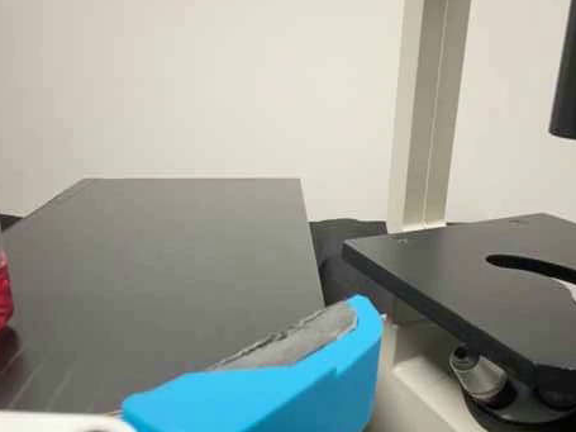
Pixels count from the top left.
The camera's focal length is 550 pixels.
Between point [444, 104] and point [286, 109], which is further from where the shot was taken?
Point [286, 109].
Find the distance between point [53, 267] and point [208, 330].
5.8 inches.
Less than 20 inches from the camera: is that where point [376, 61] is?
No.
Determine whether point [208, 330] is positioned at a distance of less than 23 inches from the camera.
Yes.
